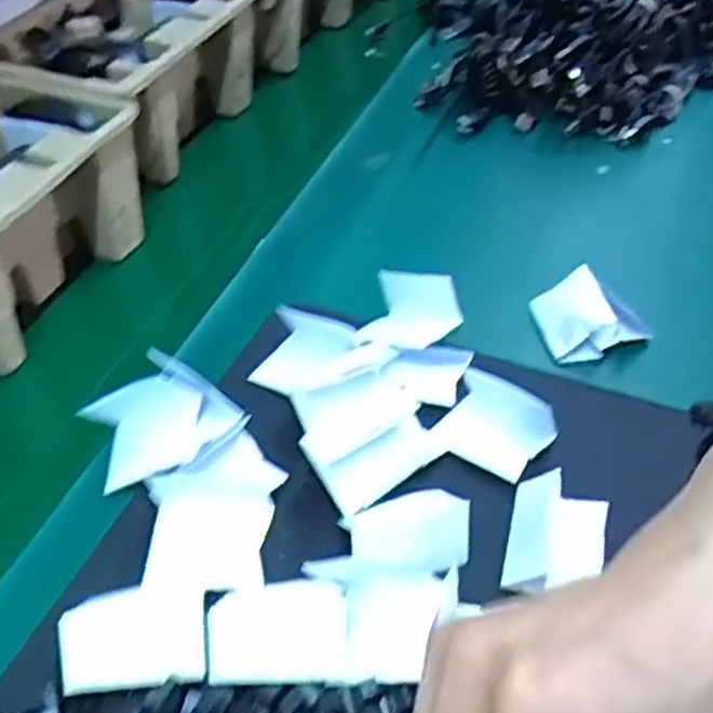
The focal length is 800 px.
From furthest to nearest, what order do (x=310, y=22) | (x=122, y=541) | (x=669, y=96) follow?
(x=310, y=22) → (x=669, y=96) → (x=122, y=541)

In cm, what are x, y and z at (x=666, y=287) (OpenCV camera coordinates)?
(25.8, -5.7, 66.3)

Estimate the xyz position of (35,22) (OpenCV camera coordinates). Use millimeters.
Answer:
(-254, -265, 639)

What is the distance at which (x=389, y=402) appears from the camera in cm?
46.5

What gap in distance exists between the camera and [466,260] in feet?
2.354

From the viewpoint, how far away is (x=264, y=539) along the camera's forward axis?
1.325ft

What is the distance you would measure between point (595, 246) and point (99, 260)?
1.315 feet

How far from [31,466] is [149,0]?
0.414 metres

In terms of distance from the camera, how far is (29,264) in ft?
1.775

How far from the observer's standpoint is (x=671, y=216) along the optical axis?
2.132 feet

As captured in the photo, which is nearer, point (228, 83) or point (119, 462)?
point (119, 462)

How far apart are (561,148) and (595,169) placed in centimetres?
4.1

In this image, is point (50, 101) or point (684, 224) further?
point (684, 224)

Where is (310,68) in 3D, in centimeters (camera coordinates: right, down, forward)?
(-4.8, -30.0, 83.3)

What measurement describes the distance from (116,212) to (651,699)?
19.39 inches

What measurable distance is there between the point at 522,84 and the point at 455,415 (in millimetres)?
378

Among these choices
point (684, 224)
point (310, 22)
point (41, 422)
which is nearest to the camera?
point (41, 422)

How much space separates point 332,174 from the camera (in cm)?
66.6

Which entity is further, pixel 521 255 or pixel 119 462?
pixel 521 255

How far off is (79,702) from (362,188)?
17.98 inches

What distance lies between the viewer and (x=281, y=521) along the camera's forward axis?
1.356 ft

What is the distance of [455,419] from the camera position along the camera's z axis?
1.511ft

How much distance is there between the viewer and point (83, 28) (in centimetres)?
65.5
